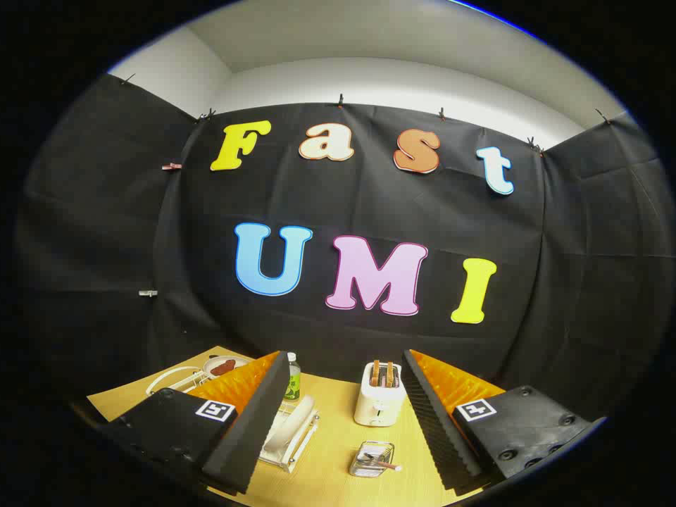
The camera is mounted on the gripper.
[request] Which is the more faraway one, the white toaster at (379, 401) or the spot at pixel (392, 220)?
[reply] spot at pixel (392, 220)
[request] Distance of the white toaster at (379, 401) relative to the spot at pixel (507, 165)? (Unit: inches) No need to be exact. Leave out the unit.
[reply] 46
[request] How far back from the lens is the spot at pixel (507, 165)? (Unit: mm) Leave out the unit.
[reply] 778
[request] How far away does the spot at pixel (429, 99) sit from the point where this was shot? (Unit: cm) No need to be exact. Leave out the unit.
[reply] 87
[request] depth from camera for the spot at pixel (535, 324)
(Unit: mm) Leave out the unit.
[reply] 670
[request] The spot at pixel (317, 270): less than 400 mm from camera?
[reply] no
